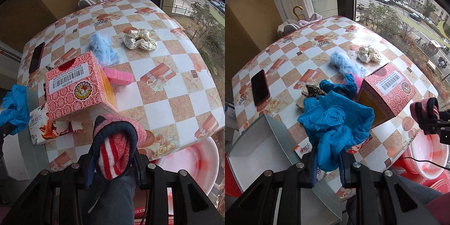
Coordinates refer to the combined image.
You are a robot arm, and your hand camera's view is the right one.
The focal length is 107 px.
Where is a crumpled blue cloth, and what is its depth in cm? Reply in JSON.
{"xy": [335, 121], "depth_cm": 10.8}
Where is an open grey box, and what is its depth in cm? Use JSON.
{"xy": [261, 138], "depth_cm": 27.2}
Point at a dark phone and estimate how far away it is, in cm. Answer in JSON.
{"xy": [260, 87], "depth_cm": 33.8}
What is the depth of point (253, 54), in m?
0.51
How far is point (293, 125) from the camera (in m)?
0.30
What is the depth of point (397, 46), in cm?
164.1
